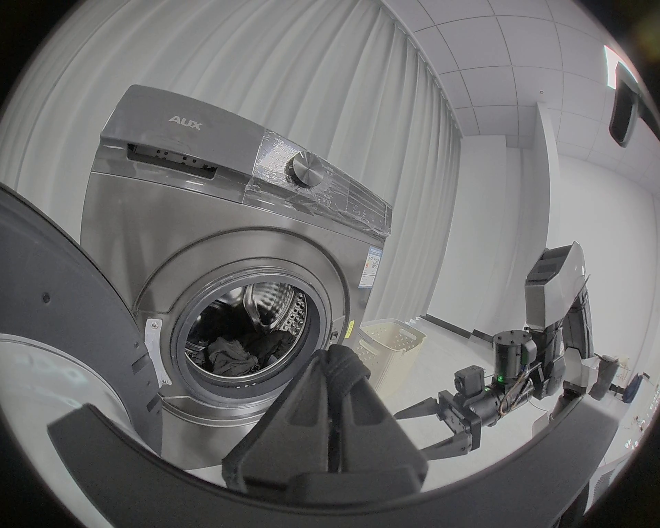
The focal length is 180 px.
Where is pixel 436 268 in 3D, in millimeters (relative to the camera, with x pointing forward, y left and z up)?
(2106, -1389, -72)

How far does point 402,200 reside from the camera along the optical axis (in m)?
1.250

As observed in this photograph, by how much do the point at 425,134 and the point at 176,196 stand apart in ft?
6.153

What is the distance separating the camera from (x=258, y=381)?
1.290 feet

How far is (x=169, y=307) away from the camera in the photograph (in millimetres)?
203

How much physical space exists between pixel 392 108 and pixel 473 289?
2.196 meters

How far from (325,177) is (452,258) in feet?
8.002

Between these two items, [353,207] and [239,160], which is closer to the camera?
[239,160]

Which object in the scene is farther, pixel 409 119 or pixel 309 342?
pixel 409 119

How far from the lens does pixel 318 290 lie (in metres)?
0.381

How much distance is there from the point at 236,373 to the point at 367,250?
0.472m

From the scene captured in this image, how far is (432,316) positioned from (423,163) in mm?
1983

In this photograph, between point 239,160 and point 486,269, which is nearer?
point 239,160

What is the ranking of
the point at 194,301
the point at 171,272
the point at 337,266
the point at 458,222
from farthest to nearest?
1. the point at 458,222
2. the point at 337,266
3. the point at 194,301
4. the point at 171,272

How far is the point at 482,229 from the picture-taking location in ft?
5.948

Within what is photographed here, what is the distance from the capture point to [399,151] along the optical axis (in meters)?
1.104

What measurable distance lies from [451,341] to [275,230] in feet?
7.464

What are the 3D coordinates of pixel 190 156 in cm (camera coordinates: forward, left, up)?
(16.4, 17.1, 13.1)

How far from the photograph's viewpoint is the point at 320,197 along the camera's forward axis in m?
0.306

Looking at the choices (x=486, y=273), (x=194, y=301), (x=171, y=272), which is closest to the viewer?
(x=171, y=272)

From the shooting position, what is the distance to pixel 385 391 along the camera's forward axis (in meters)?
0.752

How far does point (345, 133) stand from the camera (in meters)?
0.799

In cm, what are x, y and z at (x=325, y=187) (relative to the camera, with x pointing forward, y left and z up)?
(31.3, 0.8, 14.0)
